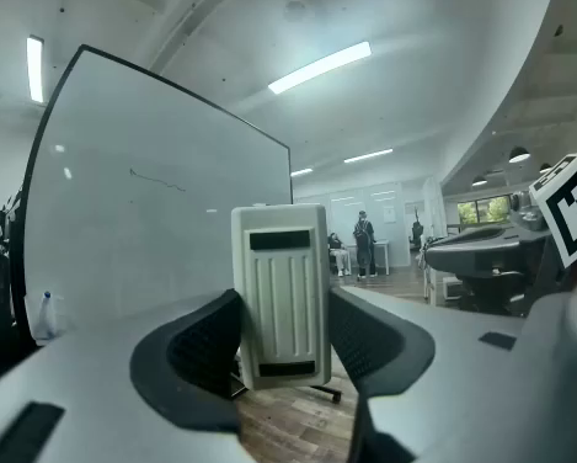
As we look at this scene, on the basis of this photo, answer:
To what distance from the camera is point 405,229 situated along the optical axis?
5368 millimetres

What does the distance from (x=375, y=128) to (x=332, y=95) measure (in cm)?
207.1

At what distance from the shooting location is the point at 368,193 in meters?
5.733

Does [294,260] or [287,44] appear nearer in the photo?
[294,260]

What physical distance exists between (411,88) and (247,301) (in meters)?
4.670

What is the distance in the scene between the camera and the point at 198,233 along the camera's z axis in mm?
664

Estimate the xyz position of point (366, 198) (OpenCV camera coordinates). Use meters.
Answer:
(2.538, -1.014, 5.773)

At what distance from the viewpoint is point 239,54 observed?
195.0 cm

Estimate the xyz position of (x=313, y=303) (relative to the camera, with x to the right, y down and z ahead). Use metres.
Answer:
(0.014, 0.040, 0.103)

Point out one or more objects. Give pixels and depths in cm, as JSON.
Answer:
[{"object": "white ribbed eraser", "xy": [279, 297], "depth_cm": 10.1}, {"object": "whiteboard", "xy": [154, 222], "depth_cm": 52.2}]

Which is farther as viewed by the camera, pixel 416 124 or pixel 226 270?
pixel 416 124

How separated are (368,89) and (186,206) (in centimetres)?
406.2

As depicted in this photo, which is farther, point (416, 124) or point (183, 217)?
point (416, 124)

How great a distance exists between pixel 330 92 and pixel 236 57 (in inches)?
76.67

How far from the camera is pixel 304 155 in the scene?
5732 mm

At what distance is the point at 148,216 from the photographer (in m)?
0.504

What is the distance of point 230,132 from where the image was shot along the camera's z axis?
807 millimetres

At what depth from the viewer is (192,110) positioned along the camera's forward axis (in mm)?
624
